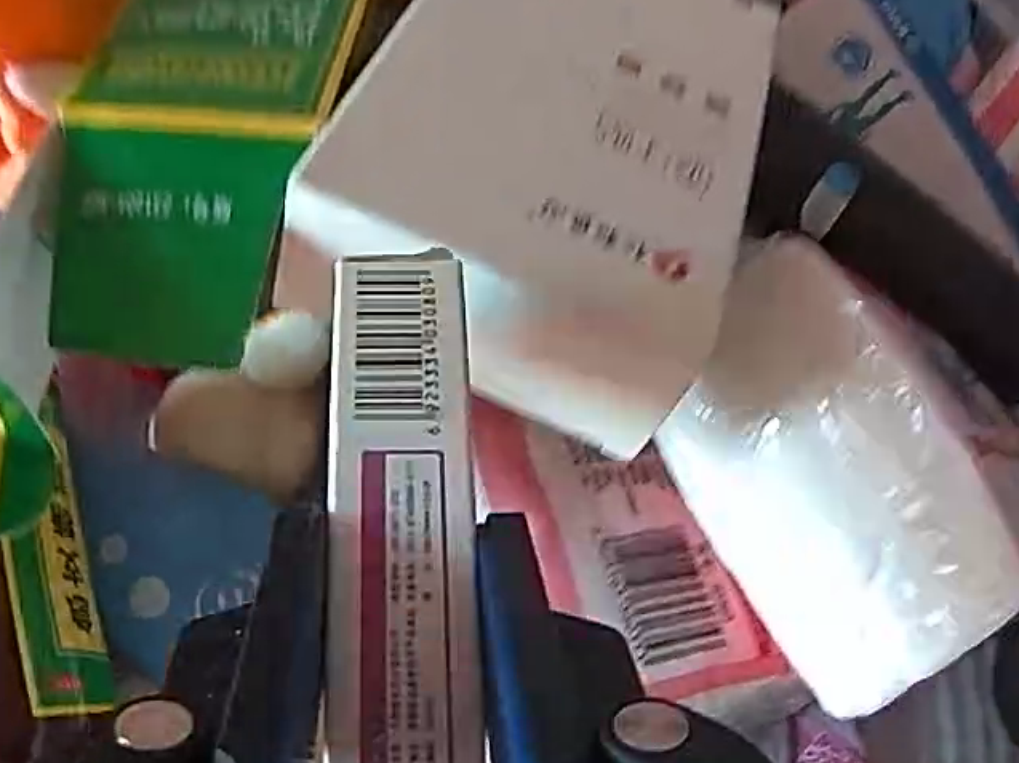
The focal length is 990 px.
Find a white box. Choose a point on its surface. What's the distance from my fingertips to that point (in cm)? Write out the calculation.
Where the fingertips would meet: at (392, 544), depth ≈ 13.1 cm
White box: at (559, 120), depth ≈ 17.1 cm
Ahead = object depth - fingertip depth = 17.1 - 13.1 = 4.0 cm
Right of the fingertips ≈ 2.9 cm
Down from the fingertips ≈ -6.4 cm
Distance = sqrt(ahead^2 + right^2 + down^2) = sqrt(4.0^2 + 2.9^2 + (-6.4)^2) = 8.1 cm
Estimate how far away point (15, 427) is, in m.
0.158
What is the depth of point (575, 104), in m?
0.174
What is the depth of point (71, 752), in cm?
7.4
